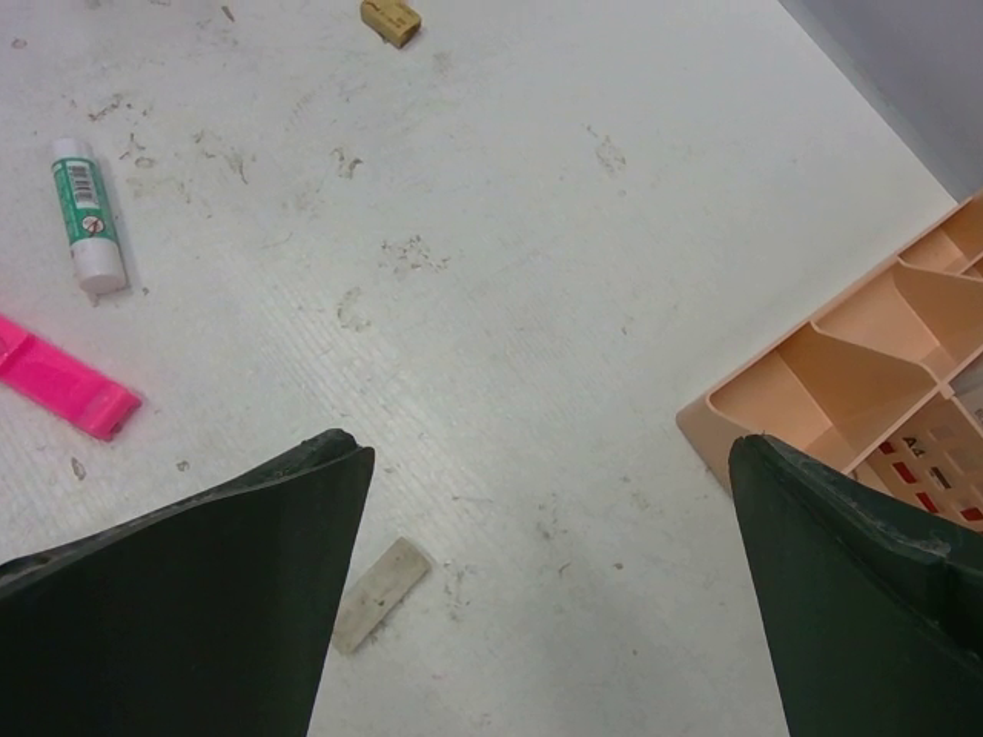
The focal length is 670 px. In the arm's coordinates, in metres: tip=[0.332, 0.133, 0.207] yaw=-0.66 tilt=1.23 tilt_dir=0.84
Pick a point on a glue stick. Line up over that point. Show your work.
Glue stick: pixel (79, 183)
Spot straight below the gripper: (468, 539)
Offset right in the picture ≈ -0.205 m
Offset up in the picture ≈ 0.164 m
Picture right, in the arm's axes = (cos(yaw), sin(yaw)) = (cos(-0.66), sin(-0.66)) = (0.790, -0.613)
Picture up, in the arm's axes = (-sin(yaw), cos(yaw)) = (0.613, 0.790)
Move = offset right * picture right + offset up * picture up = -0.205 * (0.790, -0.613) + 0.164 * (0.613, 0.790) = (-0.061, 0.255) m
Goal = tip + move = (0.332, 0.133) + (-0.061, 0.255) = (0.271, 0.388) m
Distance to move = sqrt((-0.061)^2 + 0.255^2) = 0.262 m
Already lined up (within 0.02 m)? 0.262 >= 0.02, so no
